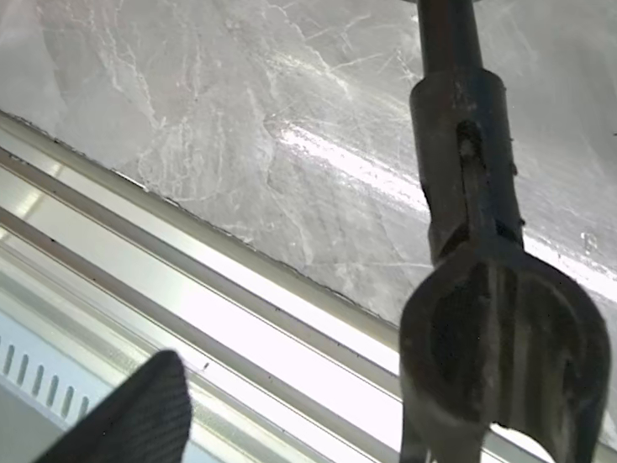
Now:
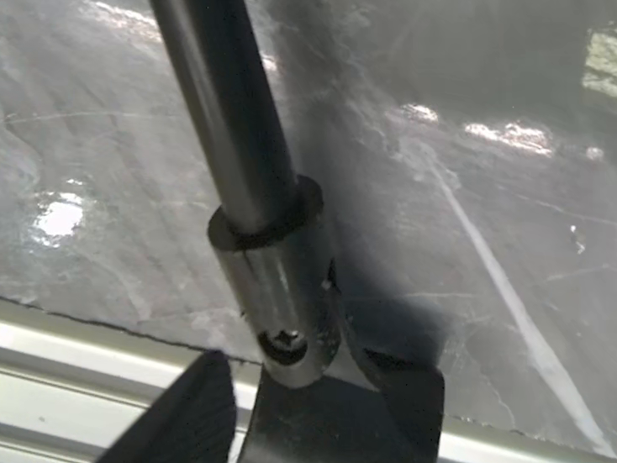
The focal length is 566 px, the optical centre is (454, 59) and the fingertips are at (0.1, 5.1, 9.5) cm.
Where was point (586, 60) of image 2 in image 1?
[591, 109]
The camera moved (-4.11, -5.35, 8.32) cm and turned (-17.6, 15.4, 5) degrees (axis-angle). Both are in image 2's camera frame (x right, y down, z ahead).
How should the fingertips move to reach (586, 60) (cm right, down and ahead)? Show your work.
Same point in image 1: (591, 109)
Lens distortion: small
Without the rotation = (591, 109) rotated by (17.6, -15.4, -5) degrees = (433, -72)
Disparity in x = 433 − 586 = -153 px
Pixels from centre = 433 − 454 = -21 px
Depth = (focal length × move right − pixels from centre × move ahead) ÷ disparity = (566 × (-4.11) − (-21) × 8.32) ÷ (-153) = (-2326.26 − (-174.72)) ÷ (-153) = -2151.54 ÷ (-153) = 14.1 cm
Right of the camera = (x − centre x) × depth ÷ focal length = (586 − 454) × 14.1 ÷ 566 = 3.3 cm
Down from the camera = (y − centre y) × depth ÷ focal length = (60 − 59) × 14.1 ÷ 566 = 0.0 cm
From the fingertips = (right, down, depth) − fingertips = (3.3, 0.0, 14.1) − (0.1, 5.1, 9.5) = (3.2, -5.1, 4.6) cm
Would the fingertips close on that exact spot? no
